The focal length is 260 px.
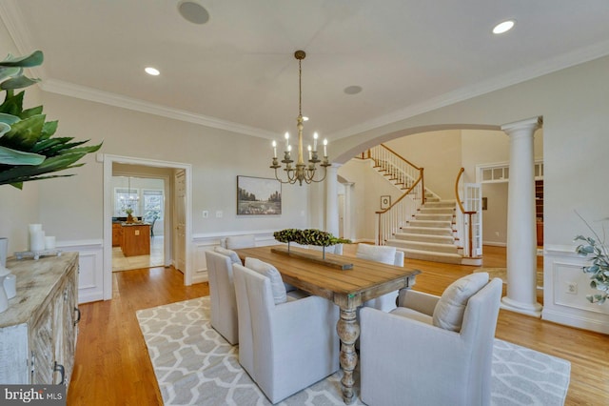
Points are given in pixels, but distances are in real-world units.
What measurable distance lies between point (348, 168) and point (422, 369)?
8114 mm

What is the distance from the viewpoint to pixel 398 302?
2262mm

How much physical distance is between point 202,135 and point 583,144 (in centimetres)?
498

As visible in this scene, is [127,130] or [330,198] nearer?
[127,130]

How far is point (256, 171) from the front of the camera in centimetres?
502

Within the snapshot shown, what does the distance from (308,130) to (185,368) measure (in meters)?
4.19

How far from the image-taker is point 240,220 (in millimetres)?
4797

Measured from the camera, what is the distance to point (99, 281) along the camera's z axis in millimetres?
3525

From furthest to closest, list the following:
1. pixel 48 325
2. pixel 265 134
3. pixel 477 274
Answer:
pixel 265 134, pixel 477 274, pixel 48 325

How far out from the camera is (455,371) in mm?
1338

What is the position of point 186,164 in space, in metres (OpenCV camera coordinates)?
(-1.94, -0.63, 4.20)

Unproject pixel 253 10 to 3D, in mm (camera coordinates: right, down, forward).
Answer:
(-405, -1525, 2037)

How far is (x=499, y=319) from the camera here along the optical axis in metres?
2.94

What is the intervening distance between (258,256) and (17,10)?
2863 mm

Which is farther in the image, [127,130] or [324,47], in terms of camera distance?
[127,130]

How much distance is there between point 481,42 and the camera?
2436 mm

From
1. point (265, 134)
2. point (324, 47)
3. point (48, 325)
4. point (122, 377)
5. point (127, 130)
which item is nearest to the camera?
point (48, 325)

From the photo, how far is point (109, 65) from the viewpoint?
111 inches

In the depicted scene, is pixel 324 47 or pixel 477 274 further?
pixel 324 47

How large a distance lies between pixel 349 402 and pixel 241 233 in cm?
354

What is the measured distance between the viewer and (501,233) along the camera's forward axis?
7.94 metres

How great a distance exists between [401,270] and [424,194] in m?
6.96

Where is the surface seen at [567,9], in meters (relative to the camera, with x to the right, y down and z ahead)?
(2.10, -1.55, 2.05)
